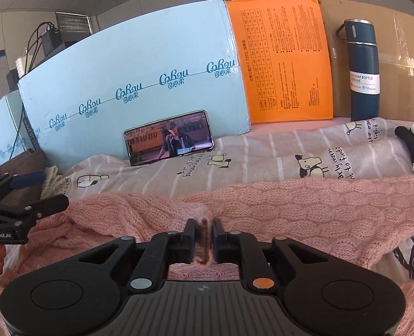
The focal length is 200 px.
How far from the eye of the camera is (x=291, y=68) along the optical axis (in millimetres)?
372

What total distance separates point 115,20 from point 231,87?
171.19 inches

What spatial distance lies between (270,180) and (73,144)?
0.391 m

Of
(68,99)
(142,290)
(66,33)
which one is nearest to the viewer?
(142,290)

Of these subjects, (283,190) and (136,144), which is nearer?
(283,190)

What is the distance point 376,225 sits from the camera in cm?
12.9

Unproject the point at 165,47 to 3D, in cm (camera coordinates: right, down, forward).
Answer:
(-7.2, -21.4, 31.9)

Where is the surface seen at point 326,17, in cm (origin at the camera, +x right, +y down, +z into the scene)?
(25.0, -31.2, 29.1)

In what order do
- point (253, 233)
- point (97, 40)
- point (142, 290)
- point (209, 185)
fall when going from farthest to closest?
point (97, 40) → point (209, 185) → point (253, 233) → point (142, 290)

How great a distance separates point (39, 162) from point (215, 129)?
378 mm

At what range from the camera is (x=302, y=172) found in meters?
0.229

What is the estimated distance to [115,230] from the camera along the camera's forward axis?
0.191 m

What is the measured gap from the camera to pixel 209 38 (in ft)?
1.047

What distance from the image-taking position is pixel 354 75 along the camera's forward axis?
0.962 feet

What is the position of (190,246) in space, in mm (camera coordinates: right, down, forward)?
(-8, 37, 94)

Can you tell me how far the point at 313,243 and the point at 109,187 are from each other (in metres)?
0.295

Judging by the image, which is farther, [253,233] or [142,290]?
[253,233]

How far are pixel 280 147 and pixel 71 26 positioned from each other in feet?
13.678

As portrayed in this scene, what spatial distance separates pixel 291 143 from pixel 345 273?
0.971ft

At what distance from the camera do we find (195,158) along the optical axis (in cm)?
35.2

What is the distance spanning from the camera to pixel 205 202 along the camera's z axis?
21.6 cm

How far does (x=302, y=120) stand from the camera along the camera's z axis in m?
0.418

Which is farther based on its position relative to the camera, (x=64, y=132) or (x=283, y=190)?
(x=64, y=132)
